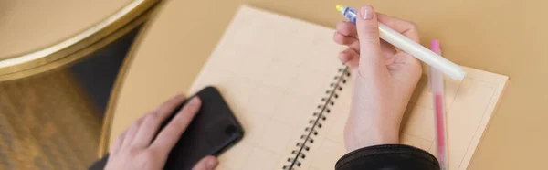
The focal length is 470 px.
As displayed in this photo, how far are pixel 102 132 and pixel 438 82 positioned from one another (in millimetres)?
506

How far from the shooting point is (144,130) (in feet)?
2.22

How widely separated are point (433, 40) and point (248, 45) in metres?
0.26

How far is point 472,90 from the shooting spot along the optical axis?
0.52 metres

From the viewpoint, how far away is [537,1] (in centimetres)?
55

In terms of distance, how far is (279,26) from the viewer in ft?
2.25

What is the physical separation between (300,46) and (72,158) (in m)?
0.90

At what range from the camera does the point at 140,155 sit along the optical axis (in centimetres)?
66

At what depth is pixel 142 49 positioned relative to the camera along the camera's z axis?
763 mm

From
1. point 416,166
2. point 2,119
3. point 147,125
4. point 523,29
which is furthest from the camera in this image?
point 2,119

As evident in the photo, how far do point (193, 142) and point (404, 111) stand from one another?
0.95ft

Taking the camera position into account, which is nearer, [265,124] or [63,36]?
[265,124]

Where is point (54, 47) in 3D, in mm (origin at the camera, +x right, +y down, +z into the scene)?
(-362, -61, 783)

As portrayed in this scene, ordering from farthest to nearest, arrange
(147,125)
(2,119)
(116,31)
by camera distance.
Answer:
(2,119) > (116,31) > (147,125)

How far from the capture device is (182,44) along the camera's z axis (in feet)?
2.42

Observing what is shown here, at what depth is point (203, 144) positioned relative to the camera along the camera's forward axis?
2.10 ft

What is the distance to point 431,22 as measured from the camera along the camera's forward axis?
592 mm

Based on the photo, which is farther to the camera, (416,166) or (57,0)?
(57,0)

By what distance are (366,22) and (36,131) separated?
106cm

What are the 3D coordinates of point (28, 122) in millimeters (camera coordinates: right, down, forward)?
(-645, 97, 1249)

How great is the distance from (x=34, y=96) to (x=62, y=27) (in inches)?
21.1

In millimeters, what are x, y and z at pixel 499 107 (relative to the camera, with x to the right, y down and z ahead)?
(242, 24, 509)

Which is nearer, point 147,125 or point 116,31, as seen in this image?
point 147,125
